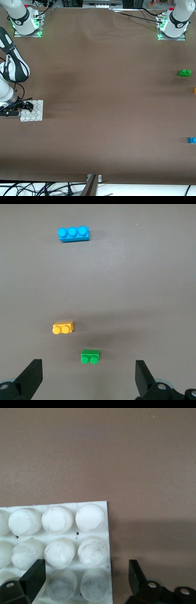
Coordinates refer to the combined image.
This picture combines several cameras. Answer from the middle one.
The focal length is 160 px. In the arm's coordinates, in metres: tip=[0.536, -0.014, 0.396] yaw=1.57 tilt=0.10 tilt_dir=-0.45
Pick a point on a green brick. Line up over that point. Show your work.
Green brick: at (90, 356)
Spot straight below the gripper: (101, 301)
Error right in the image ≈ -0.041 m
Error up in the image ≈ -0.188 m
Image right, in the arm's axes = (cos(yaw), sin(yaw)) = (cos(1.57), sin(1.57)) = (0.001, 1.000)
Image up, in the arm's axes = (-sin(yaw), cos(yaw)) = (-1.000, 0.001)
Move = error right · image right + error up · image up = -0.041 · (0.001, 1.000) + (-0.188) · (-1.000, 0.001) = (0.188, -0.041) m
Target = tip + move = (0.536, -0.014) + (0.188, -0.041) = (0.724, -0.055) m
Distance to move = √(0.188² + (-0.041)²) = 0.192 m
Lined up before moving (within 0.02 m)? 0.192 ≥ 0.02, so no
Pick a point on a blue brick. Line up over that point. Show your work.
Blue brick: at (73, 233)
Spot straight below the gripper: (101, 301)
Error right in the image ≈ -0.081 m
Error up in the image ≈ 0.219 m
Image right, in the arm's axes = (cos(yaw), sin(yaw)) = (cos(1.57), sin(1.57)) = (0.001, 1.000)
Image up, in the arm's axes = (-sin(yaw), cos(yaw)) = (-1.000, 0.001)
Move = error right · image right + error up · image up = -0.081 · (0.001, 1.000) + 0.219 · (-1.000, 0.001) = (-0.219, -0.081) m
Target = tip + move = (0.536, -0.014) + (-0.219, -0.081) = (0.317, -0.095) m
Distance to move = √((-0.219)² + (-0.081)²) = 0.233 m
Lined up before moving (within 0.02 m)? 0.233 ≥ 0.02, so no
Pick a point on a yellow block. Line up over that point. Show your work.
Yellow block: at (63, 327)
Spot straight below the gripper: (101, 301)
Error right in the image ≈ -0.128 m
Error up in the image ≈ -0.079 m
Image right, in the arm's axes = (cos(yaw), sin(yaw)) = (cos(1.57), sin(1.57)) = (0.001, 1.000)
Image up, in the arm's axes = (-sin(yaw), cos(yaw)) = (-1.000, 0.001)
Move = error right · image right + error up · image up = -0.128 · (0.001, 1.000) + (-0.079) · (-1.000, 0.001) = (0.079, -0.128) m
Target = tip + move = (0.536, -0.014) + (0.079, -0.128) = (0.615, -0.142) m
Distance to move = √(0.079² + (-0.128)²) = 0.150 m
Lined up before moving (within 0.02 m)? 0.150 ≥ 0.02, so no
